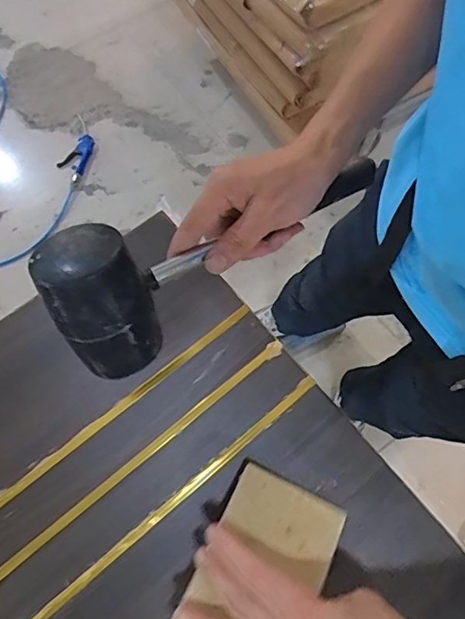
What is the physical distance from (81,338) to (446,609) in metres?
0.38

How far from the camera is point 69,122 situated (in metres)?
1.66

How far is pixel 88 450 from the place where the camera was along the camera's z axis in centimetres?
47.7

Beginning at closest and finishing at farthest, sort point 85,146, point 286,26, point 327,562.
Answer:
point 327,562 → point 286,26 → point 85,146

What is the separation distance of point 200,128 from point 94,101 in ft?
1.19

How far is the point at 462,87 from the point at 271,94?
46.74 inches

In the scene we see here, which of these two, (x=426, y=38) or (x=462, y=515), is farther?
(x=462, y=515)

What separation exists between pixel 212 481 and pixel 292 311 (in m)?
0.75

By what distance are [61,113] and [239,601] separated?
166.3 centimetres

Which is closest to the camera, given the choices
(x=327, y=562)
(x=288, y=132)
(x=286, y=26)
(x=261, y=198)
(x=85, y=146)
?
(x=261, y=198)

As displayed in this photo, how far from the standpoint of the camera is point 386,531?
1.471 feet

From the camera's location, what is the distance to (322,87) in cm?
101.7

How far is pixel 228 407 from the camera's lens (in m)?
0.48

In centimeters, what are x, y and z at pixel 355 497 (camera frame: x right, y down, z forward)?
(11.3, 17.2, 45.6)

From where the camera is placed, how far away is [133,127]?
165.3cm

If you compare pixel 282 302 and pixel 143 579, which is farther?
pixel 282 302

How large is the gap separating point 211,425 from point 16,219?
1.29 metres

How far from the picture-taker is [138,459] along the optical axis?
47.3 cm

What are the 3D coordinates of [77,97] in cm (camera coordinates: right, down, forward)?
(-52.2, -71.8, 170.9)

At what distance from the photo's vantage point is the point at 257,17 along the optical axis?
940 millimetres

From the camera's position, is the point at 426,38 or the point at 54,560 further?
the point at 54,560

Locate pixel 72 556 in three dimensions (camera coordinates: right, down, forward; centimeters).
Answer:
(-13.7, 21.4, 44.9)

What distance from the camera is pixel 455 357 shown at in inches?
20.23
